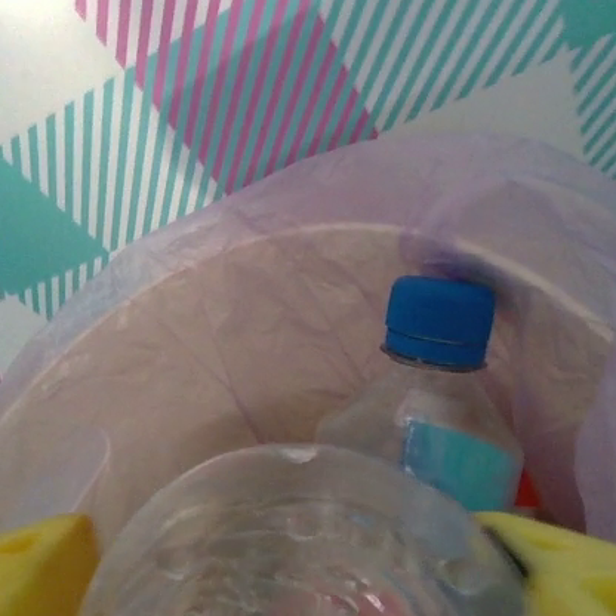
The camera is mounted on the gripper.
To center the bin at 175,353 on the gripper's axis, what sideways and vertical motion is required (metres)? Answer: 0.044 to the left, 0.051 down
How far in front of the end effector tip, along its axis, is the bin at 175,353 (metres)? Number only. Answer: 0.154
